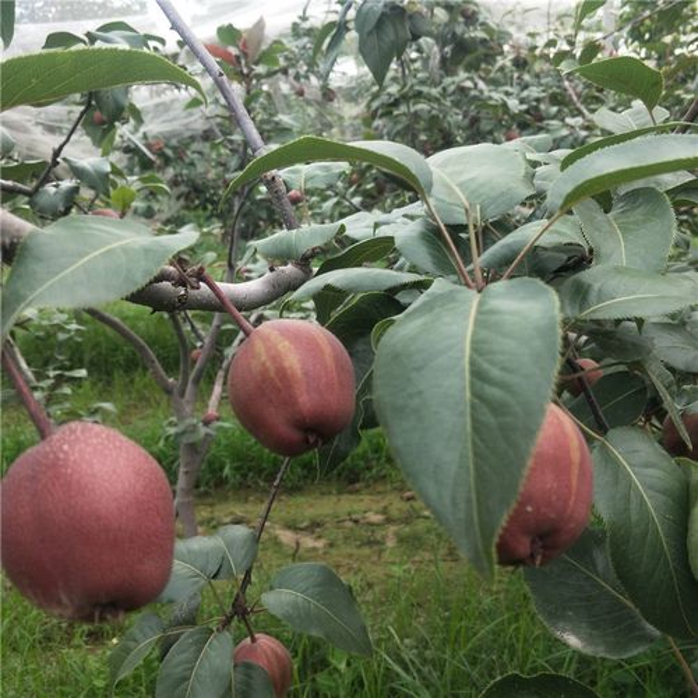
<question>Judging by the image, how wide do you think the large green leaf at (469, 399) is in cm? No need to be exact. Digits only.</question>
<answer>7</answer>
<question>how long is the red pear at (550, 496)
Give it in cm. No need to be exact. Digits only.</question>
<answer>7</answer>
